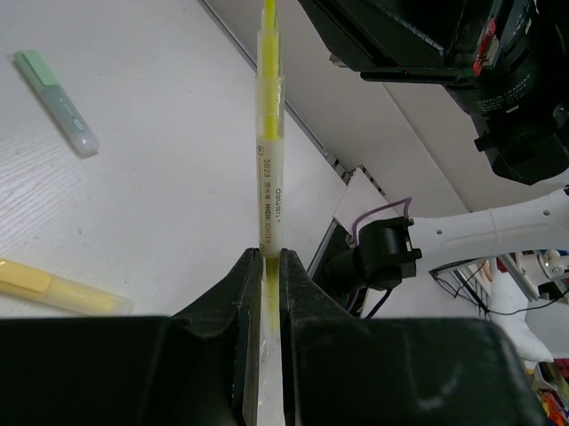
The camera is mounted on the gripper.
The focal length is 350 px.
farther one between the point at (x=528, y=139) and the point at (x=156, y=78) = the point at (x=156, y=78)
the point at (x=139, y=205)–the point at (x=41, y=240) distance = 10.0cm
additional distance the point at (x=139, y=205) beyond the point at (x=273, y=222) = 24.4cm
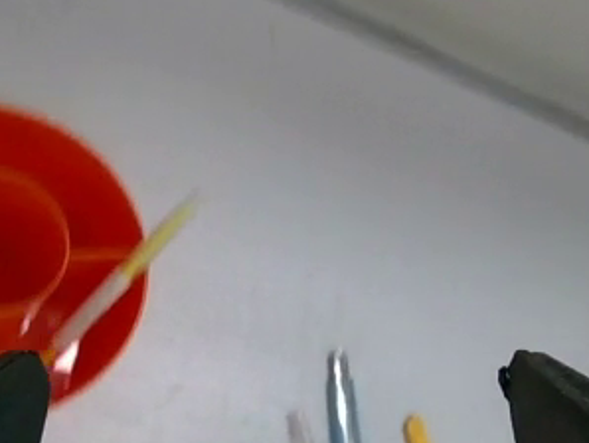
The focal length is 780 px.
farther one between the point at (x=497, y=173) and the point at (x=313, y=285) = the point at (x=497, y=173)
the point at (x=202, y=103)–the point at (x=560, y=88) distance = 34.8cm
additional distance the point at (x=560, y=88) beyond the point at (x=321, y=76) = 11.1cm
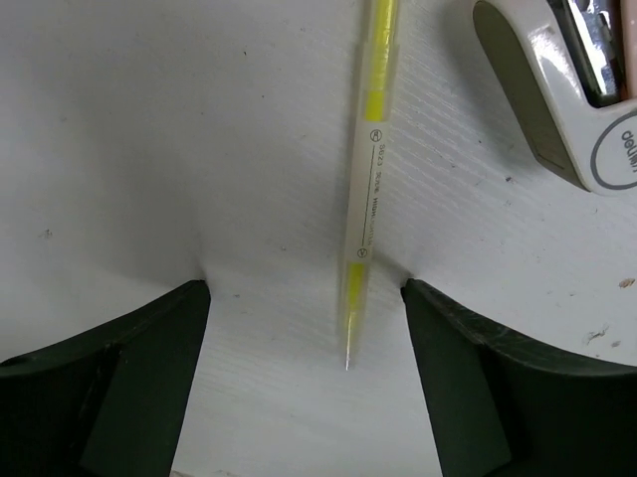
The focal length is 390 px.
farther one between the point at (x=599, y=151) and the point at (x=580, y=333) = the point at (x=580, y=333)
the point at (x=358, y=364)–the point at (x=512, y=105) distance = 11.6cm
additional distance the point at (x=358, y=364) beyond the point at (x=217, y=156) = 4.5cm
